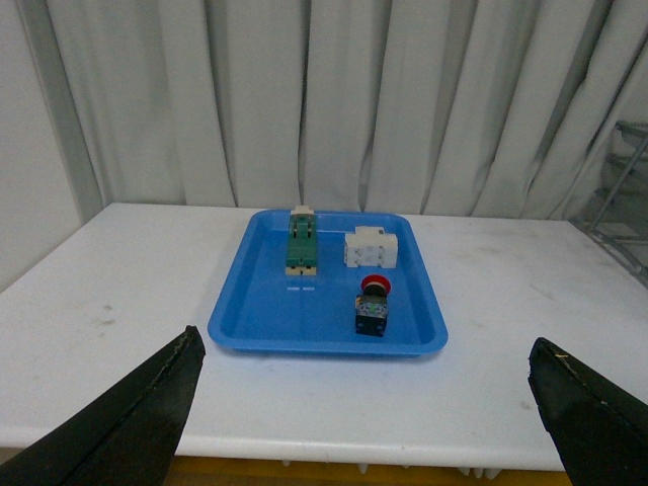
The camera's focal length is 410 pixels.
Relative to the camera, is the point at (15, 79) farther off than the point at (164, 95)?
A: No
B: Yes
A
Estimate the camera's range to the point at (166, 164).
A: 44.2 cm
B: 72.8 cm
B
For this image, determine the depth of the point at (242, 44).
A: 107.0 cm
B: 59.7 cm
B
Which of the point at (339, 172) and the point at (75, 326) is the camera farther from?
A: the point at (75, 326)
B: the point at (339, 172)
B
